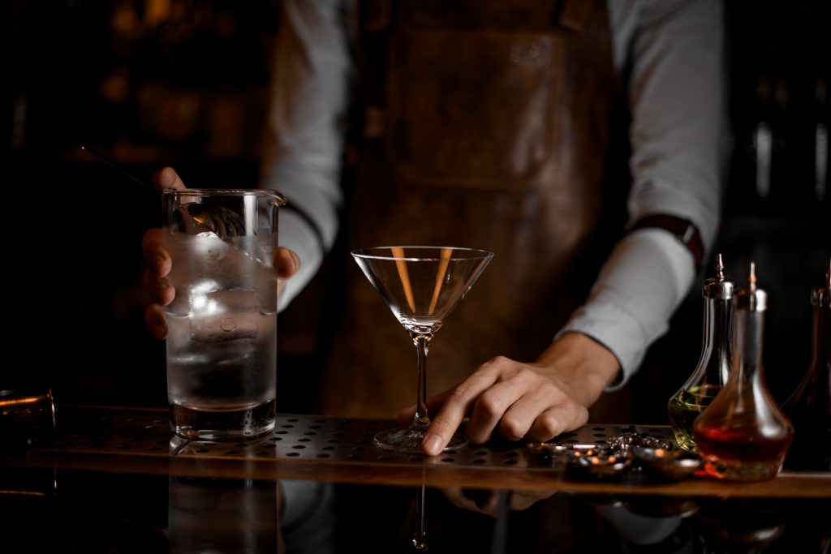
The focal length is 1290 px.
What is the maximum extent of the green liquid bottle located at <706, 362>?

165 millimeters

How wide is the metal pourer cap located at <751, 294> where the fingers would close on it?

23 millimeters

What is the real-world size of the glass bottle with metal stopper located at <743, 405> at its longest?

164 millimeters

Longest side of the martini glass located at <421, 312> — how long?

178 millimeters

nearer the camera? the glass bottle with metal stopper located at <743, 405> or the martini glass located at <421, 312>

the glass bottle with metal stopper

